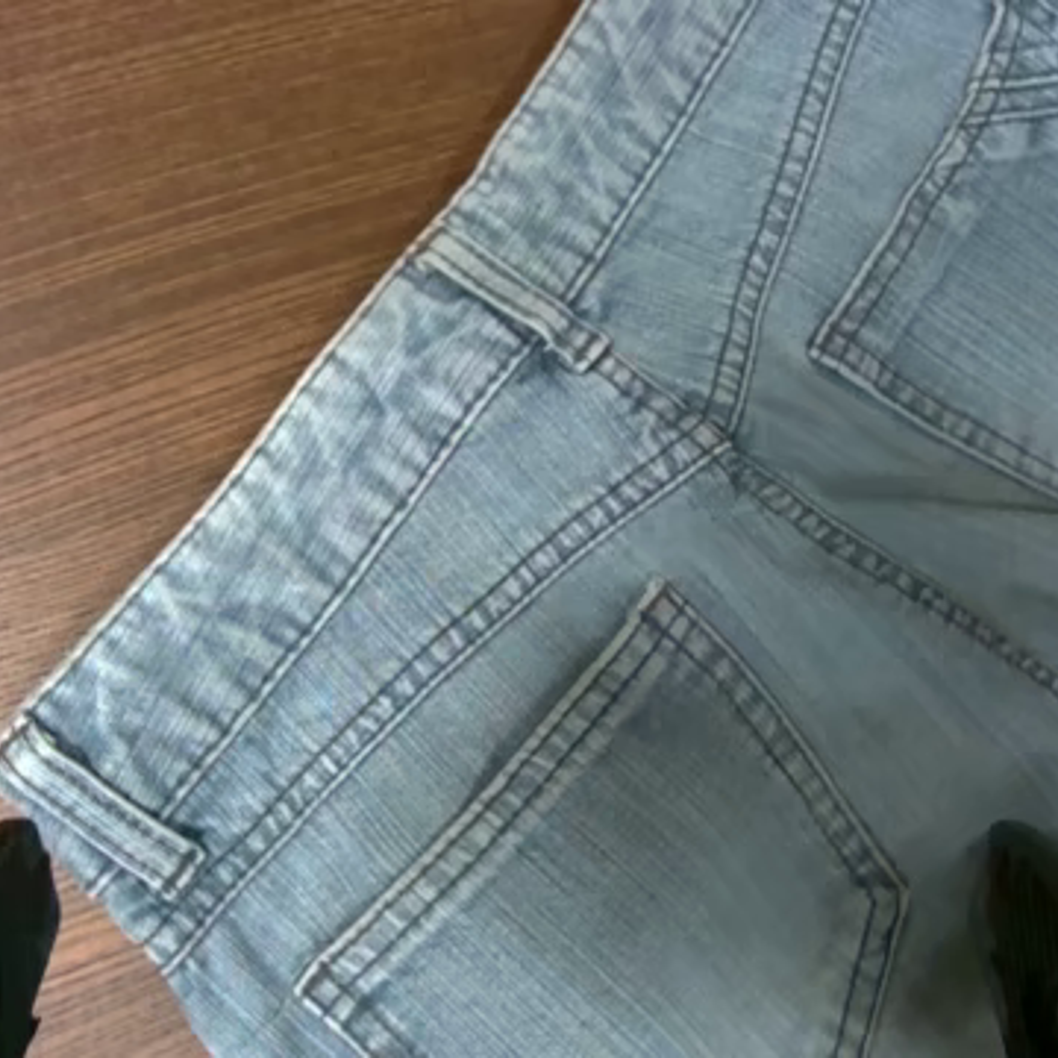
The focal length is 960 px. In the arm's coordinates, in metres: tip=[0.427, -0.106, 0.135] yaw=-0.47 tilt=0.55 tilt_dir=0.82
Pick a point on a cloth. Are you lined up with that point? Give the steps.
Cloth: pixel (792, 533)
Where the gripper would land: (418, 705)
Gap right in the image ~ 0.099 m
Gap up in the image ~ 0.045 m
Image right, in the arm's axes = (cos(yaw), sin(yaw)) = (cos(-0.47), sin(-0.47)) = (0.892, -0.453)
Image up, in the arm's axes = (-sin(yaw), cos(yaw)) = (0.453, 0.892)
Move = gap right * image right + gap up * image up = 0.099 * (0.892, -0.453) + 0.045 * (0.453, 0.892) = (0.109, -0.005) m
Target = tip + move = (0.427, -0.106) + (0.109, -0.005) = (0.536, -0.111) m
Distance to move = sqrt(0.109**2 + (-0.005)**2) = 0.109 m
Lined up (within 0.02 m)? 0.109 >= 0.02, so no
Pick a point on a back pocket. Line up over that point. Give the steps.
Back pocket: pixel (648, 909)
Where the gripper would land: (418, 705)
Gap right in the image ~ 0.059 m
Gap up in the image ~ -0.052 m
Image right, in the arm's axes = (cos(yaw), sin(yaw)) = (cos(-0.47), sin(-0.47)) = (0.892, -0.453)
Image up, in the arm's axes = (-sin(yaw), cos(yaw)) = (0.453, 0.892)
Move = gap right * image right + gap up * image up = 0.059 * (0.892, -0.453) + (-0.052) * (0.453, 0.892) = (0.029, -0.073) m
Target = tip + move = (0.427, -0.106) + (0.029, -0.073) = (0.456, -0.179) m
Distance to move = sqrt(0.029**2 + (-0.073)**2) = 0.079 m
Lined up before moving (within 0.02 m)? 0.079 >= 0.02, so no
